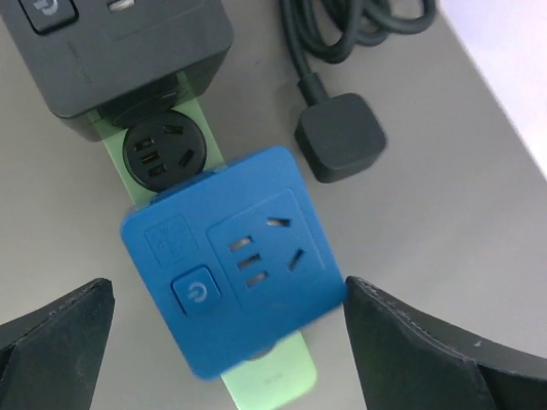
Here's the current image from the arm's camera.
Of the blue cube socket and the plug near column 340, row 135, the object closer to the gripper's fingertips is the blue cube socket.
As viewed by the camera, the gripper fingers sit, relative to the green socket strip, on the left.
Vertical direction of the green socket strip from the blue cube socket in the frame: down
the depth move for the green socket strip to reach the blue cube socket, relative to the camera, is closer
